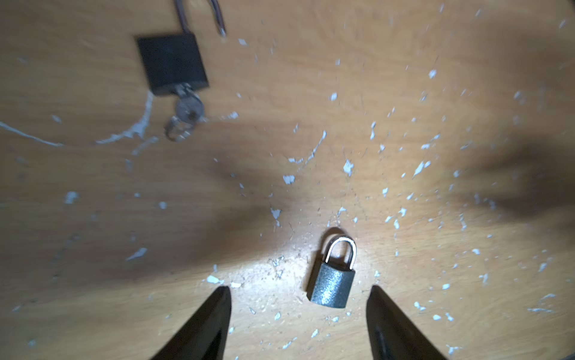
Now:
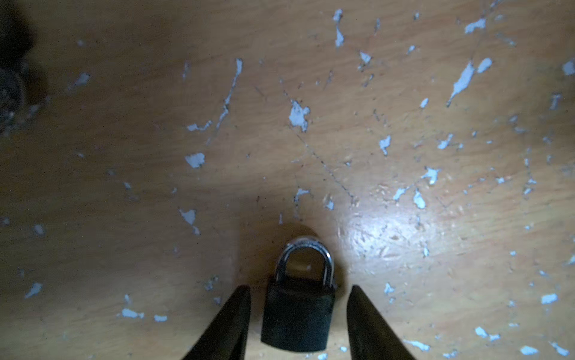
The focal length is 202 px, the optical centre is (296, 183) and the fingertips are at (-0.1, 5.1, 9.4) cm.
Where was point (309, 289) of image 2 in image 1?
[341, 268]
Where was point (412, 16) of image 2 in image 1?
[402, 134]
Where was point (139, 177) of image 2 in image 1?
[251, 182]
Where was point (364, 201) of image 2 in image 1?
[372, 220]
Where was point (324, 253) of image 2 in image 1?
[352, 246]
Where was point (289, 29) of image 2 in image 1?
[351, 124]
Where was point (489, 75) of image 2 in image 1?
[428, 169]
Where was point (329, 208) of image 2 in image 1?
[354, 221]
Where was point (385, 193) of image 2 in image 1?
[382, 217]
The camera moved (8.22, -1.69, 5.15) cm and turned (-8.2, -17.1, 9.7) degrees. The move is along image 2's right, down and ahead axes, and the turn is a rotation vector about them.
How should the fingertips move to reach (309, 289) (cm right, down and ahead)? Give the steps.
In image 1: (341, 268)
Lens distortion: small
Without the rotation = (341, 268) rotated by (8.2, 17.1, -9.7) degrees = (420, 230)
Parallax in x = 420 - 309 = 111 px
Pixels from centre = 420 - 296 = 124 px
Depth = (focal length × move right - pixels from centre × move ahead) / parallax = (202 × 8.22 - 124 × 5.15) / 111 = (1660.44 - 638.6) / 111 = 1021.84 / 111 = 9.2 cm
Right of the camera ≈ 0.6 cm
Down from the camera ≈ 4.5 cm
Offset = (right, down, depth) - fingertips = (0.6, 4.5, 9.2) - (-0.1, 5.1, 9.4) = (0.7, -0.6, -0.2) cm
Would the fingertips close on that exact spot? yes
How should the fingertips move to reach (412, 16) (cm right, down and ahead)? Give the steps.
In image 1: (402, 134)
Lens distortion: small
Without the rotation = (402, 134) rotated by (8.2, 17.1, -9.7) degrees = (490, 56)
Parallax in x = 490 - 412 = 78 px
Pixels from centre = 490 - 296 = 194 px
Depth = (focal length × move right - pixels from centre × move ahead) / parallax = (202 × 8.22 - 194 × 5.15) / 78 = (1660.44 - 999.1) / 78 = 661.34 / 78 = 8.5 cm
Right of the camera ≈ 4.8 cm
Down from the camera ≈ -6.5 cm
Offset = (right, down, depth) - fingertips = (4.8, -6.5, 8.5) - (-0.1, 5.1, 9.4) = (4.9, -11.6, -0.9) cm
Would the fingertips close on that exact spot? no
